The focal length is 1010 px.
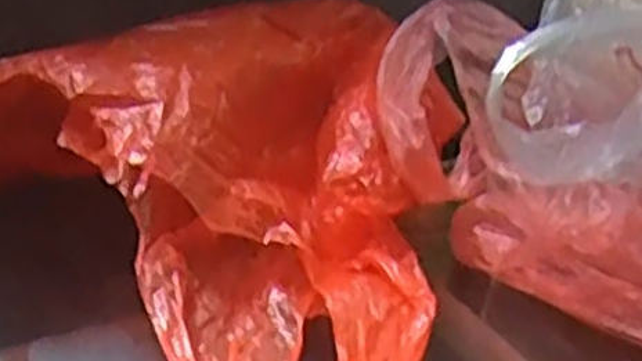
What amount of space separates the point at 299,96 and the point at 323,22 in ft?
0.198

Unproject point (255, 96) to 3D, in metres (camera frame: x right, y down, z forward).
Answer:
(-0.033, -0.043, 0.514)

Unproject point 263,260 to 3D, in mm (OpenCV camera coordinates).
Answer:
(-28, 39, 487)

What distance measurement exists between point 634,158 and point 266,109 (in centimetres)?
18.4

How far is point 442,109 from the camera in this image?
0.573m

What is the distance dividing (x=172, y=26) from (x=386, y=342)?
221mm

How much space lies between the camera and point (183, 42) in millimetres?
528

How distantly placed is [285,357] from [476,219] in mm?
134

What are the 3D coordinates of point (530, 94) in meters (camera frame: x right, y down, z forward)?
(0.109, -0.044, 0.531)

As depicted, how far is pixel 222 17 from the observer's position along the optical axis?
21.75 inches

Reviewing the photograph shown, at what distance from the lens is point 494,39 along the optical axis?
560mm

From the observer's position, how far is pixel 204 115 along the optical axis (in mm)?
473

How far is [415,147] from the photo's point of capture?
0.496 m

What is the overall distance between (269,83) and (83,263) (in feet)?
0.435

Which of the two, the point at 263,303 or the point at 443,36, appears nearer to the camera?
the point at 263,303

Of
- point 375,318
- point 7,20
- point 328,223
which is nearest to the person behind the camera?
point 375,318

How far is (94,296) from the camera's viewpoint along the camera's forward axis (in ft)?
1.554

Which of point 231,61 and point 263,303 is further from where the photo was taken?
point 231,61

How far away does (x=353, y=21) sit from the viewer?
594mm

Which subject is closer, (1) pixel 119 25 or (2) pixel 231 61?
(2) pixel 231 61

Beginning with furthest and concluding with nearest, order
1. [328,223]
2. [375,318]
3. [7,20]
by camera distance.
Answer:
[7,20] → [328,223] → [375,318]

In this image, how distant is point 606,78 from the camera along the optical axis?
527 millimetres

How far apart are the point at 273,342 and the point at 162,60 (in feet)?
0.520
